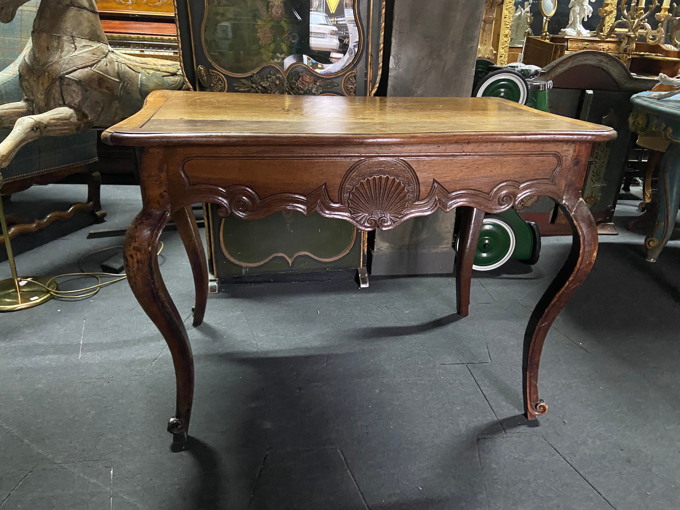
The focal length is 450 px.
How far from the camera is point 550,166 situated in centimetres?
115

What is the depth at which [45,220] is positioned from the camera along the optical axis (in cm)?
246

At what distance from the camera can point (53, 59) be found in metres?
2.07

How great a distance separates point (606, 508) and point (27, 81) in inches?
111

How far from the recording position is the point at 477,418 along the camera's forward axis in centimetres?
142

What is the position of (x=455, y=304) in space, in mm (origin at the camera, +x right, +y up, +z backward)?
(531, -229, -2062)

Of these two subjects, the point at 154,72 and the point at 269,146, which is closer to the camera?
the point at 269,146

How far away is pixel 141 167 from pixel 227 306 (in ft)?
3.61

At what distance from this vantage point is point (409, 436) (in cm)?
134

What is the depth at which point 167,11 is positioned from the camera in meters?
3.27

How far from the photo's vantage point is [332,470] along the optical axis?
4.05ft

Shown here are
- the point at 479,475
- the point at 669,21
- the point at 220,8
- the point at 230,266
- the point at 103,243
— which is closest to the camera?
the point at 479,475

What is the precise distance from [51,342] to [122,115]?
1201 millimetres

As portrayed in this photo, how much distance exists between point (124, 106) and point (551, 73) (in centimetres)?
230

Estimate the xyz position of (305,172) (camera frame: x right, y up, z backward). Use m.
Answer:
(-0.08, 0.20, -1.07)

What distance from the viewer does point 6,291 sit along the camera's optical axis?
2.01m

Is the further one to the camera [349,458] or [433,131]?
[349,458]

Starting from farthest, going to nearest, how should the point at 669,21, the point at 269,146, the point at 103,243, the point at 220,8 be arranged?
the point at 669,21 > the point at 103,243 > the point at 220,8 > the point at 269,146

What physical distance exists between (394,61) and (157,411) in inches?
63.7

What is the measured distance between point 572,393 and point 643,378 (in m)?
0.32

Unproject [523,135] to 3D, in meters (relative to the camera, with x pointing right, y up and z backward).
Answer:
(0.44, 0.29, -1.08)

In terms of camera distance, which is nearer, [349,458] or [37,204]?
[349,458]

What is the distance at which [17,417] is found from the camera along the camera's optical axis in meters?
1.36
